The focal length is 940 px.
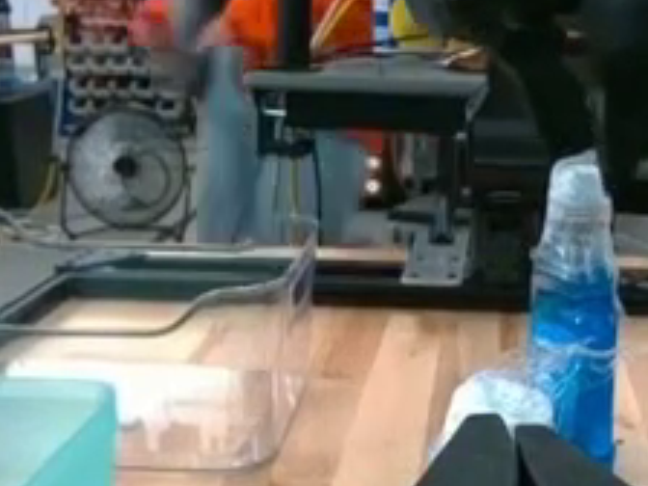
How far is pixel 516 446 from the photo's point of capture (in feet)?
0.31

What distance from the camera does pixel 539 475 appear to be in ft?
0.28

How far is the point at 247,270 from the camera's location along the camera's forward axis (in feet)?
2.27

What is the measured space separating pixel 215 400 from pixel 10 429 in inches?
4.42

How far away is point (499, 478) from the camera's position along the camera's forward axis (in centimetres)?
8.5

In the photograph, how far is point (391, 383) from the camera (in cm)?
65.5

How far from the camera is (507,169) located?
30.54 inches

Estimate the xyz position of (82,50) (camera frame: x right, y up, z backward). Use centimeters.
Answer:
(-100.4, 80.9, -415.7)

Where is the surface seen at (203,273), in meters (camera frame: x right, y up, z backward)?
(-0.085, -0.023, -0.697)

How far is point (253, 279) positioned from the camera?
688mm

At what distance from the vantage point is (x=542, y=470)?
0.09 m

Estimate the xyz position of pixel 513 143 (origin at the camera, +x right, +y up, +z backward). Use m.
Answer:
(0.158, 0.083, -0.770)

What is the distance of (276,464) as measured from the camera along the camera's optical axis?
0.55 m
